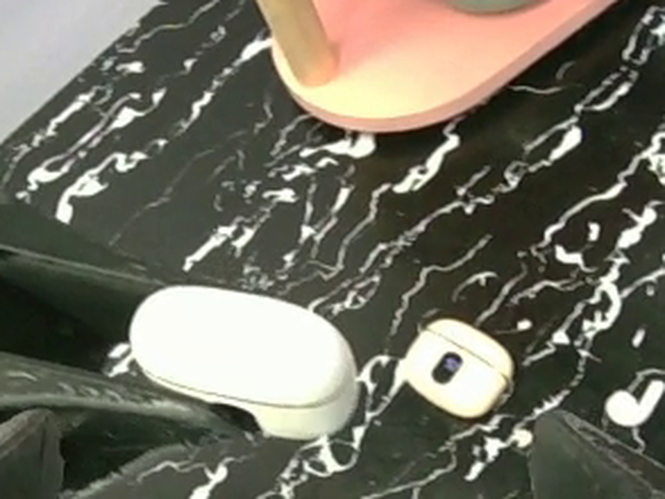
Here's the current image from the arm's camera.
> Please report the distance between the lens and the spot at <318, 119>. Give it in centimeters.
approximately 58.8 cm
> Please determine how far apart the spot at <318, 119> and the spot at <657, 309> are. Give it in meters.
approximately 0.243 m
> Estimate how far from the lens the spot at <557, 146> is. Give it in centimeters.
approximately 54.2 cm
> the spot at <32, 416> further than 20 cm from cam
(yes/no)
no
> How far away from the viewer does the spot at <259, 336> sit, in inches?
approximately 7.6 in
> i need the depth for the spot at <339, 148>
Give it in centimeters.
approximately 58.9 cm
